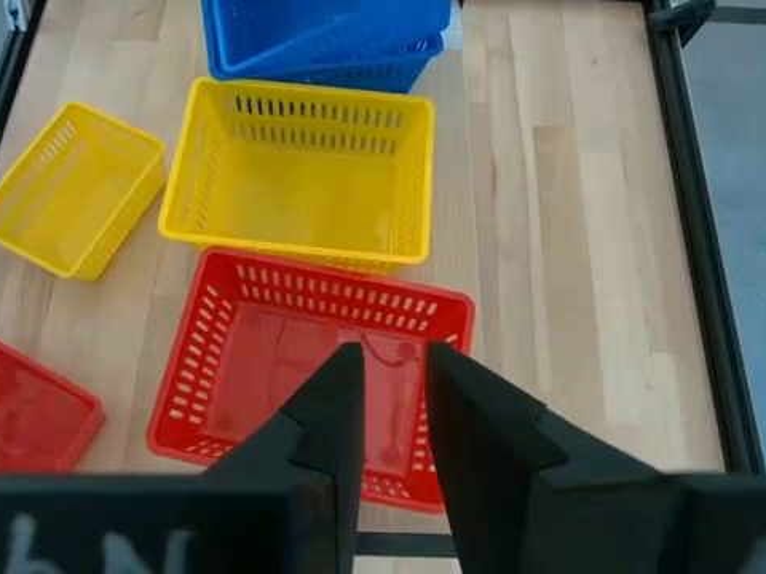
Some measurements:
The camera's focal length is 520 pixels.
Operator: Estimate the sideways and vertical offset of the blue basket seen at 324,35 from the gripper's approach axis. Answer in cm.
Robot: 1.7 cm to the left, 9.1 cm up
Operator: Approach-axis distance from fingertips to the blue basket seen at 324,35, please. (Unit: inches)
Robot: 10.7 in
